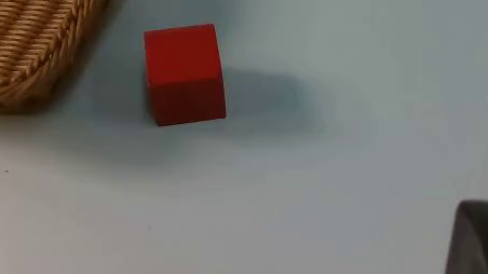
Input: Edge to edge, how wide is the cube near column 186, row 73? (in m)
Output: 0.050 meters
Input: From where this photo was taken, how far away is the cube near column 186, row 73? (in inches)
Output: 16.8 inches
